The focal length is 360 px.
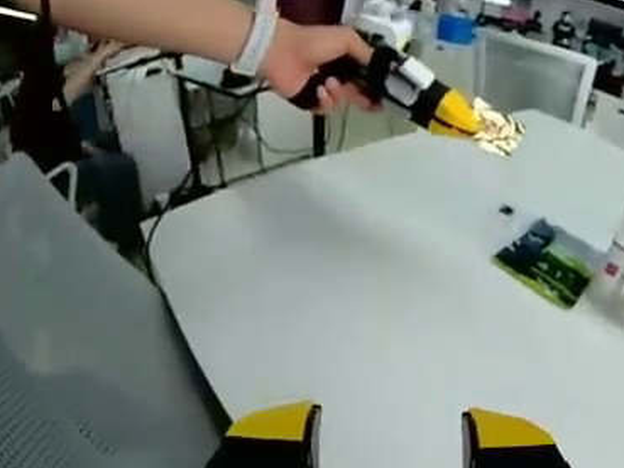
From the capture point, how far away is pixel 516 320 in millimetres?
304

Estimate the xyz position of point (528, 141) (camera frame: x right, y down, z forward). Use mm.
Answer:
(495, -227, 706)

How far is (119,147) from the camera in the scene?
5.110 ft

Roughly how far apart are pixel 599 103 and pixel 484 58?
1228mm

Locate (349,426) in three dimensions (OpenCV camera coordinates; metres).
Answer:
(0.023, 0.145, 0.241)

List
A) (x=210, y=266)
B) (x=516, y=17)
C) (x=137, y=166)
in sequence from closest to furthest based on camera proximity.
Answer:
(x=210, y=266)
(x=137, y=166)
(x=516, y=17)

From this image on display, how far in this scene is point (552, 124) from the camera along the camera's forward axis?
839 millimetres

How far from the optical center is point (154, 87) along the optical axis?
58.71 inches

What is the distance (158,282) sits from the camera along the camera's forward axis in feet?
1.307

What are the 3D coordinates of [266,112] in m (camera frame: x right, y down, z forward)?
(-0.289, -0.712, 2.025)

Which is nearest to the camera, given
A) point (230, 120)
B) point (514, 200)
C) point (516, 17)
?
point (514, 200)

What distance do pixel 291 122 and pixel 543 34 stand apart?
471.3 cm

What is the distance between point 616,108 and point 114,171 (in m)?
2.765

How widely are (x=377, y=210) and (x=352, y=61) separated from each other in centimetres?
21.2

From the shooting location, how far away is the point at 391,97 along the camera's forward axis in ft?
1.078

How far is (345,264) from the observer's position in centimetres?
39.0

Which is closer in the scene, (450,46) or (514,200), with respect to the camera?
(514,200)

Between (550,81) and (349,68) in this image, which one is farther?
(550,81)

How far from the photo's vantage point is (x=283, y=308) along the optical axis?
0.345m

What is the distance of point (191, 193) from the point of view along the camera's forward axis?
69.36 inches

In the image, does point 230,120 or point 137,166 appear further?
point 230,120

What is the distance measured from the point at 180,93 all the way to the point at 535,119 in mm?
1374

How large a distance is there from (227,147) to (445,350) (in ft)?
7.439
